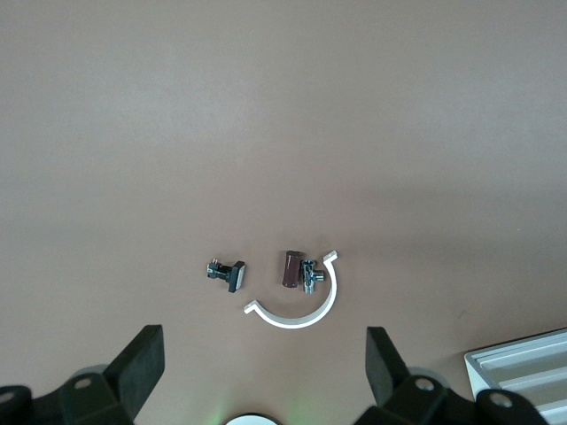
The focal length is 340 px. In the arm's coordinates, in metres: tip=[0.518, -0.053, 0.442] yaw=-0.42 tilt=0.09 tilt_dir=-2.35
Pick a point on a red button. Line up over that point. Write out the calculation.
Red button: pixel (292, 268)
Spot straight below the gripper: (288, 207)
Gap right in the picture ≈ 0.006 m
Gap up in the picture ≈ -0.107 m
Picture right, in the arm's axes = (cos(yaw), sin(yaw)) = (cos(-0.42), sin(-0.42)) = (0.913, -0.408)
Picture up, in the arm's axes = (-sin(yaw), cos(yaw)) = (0.408, 0.913)
Move = gap right × picture right + gap up × picture up = 0.006 × (0.913, -0.408) + (-0.107) × (0.408, 0.913) = (-0.038, -0.100) m
Target = tip + move = (0.518, -0.053) + (-0.038, -0.100) = (0.480, -0.153) m
Length of the move = √((-0.038)² + (-0.100)²) = 0.107 m
Lined up before moving (within 0.02 m)? 0.107 ≥ 0.02, so no
